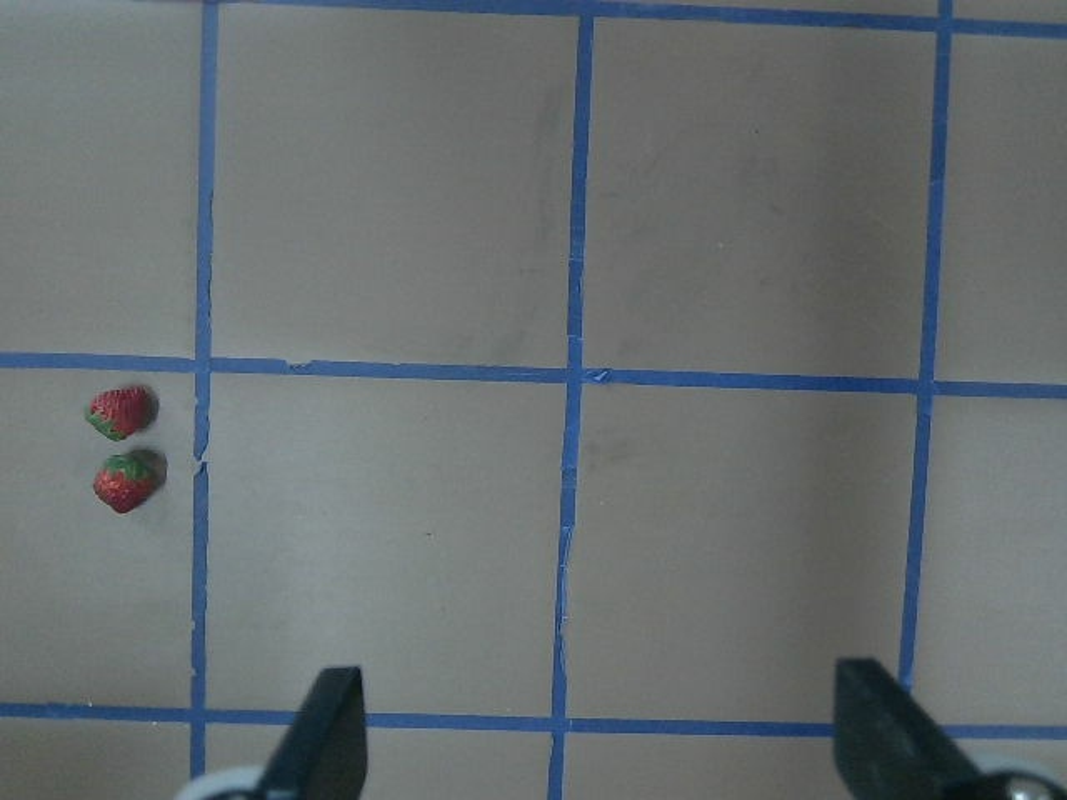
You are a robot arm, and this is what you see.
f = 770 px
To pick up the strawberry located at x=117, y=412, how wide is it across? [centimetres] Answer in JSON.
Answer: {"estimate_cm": 2.9}
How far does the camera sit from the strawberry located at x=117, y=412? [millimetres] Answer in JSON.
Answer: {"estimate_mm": 478}
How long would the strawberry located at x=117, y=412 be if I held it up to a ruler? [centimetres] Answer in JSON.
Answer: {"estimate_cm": 4.1}
